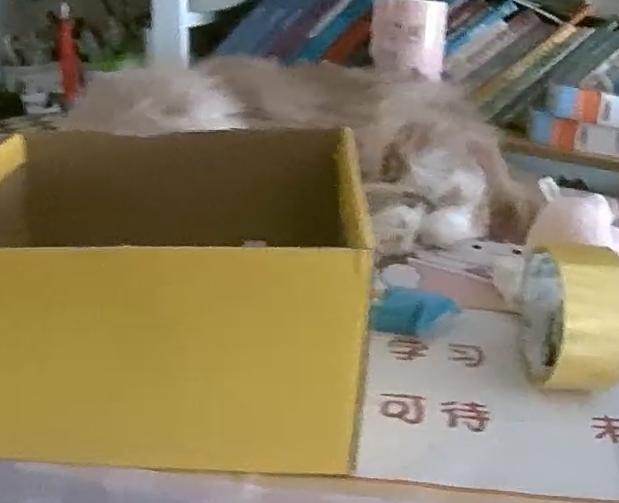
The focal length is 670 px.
Could you estimate how far the spot at <29, 171> is from the camera?

46.2 centimeters

the spot at <220, 162> further than 100 centimeters from cam

No

Please report the distance between the lens and the spot at <72, 109>.

61.6 centimeters

Work out whether the spot at <146, 200> or the spot at <110, 312> is the more distant one.

The spot at <146, 200>

Where along the depth axis is the spot at <307, 318>, counting from the camera?

27.1 centimeters

